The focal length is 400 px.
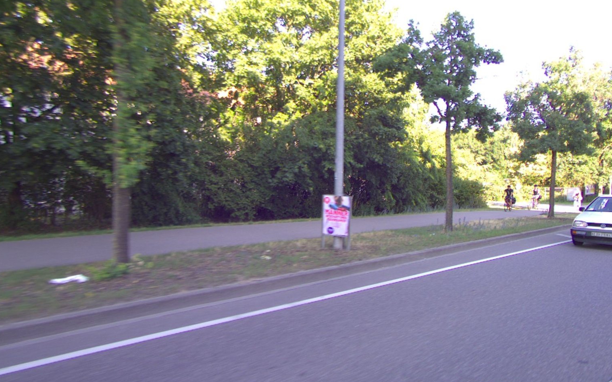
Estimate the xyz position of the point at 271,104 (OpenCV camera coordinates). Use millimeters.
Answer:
(-1834, -4435, 21051)

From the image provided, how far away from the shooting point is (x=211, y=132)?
1610 centimetres

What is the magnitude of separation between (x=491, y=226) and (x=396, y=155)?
7.33 m

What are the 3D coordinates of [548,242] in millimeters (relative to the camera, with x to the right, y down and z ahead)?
(6730, 1370, 11289)

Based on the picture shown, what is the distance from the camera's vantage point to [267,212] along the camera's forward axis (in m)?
21.4

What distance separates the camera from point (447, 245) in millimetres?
9508

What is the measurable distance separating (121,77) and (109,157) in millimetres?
5652

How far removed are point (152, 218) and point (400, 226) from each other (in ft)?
31.3

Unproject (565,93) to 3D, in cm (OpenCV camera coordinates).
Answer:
(1251, -452, 1963)

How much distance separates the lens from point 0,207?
44.6ft

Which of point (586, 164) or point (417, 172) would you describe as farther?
point (586, 164)

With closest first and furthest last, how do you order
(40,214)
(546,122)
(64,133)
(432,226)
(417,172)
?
(64,133) < (432,226) < (40,214) < (546,122) < (417,172)

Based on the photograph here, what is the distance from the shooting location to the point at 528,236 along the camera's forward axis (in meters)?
12.8

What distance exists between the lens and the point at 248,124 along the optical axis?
2169 centimetres

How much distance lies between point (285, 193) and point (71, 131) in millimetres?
11620

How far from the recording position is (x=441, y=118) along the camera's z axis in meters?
12.4

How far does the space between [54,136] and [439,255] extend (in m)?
9.03

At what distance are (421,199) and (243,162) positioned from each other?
514 inches

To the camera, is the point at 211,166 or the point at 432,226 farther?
the point at 211,166

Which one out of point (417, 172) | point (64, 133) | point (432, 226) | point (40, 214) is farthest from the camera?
point (417, 172)

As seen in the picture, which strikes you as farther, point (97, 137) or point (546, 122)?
point (546, 122)

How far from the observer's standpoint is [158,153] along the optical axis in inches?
458

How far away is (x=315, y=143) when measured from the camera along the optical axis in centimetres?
1534
